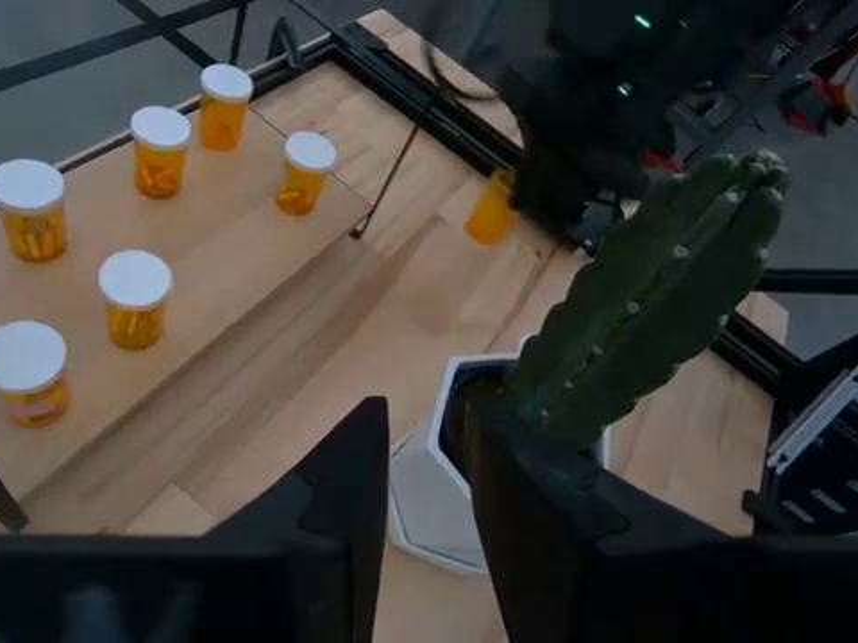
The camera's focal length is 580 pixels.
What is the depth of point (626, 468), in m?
0.59
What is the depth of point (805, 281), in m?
0.62
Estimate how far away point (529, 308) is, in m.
0.66
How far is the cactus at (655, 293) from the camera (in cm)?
26.4
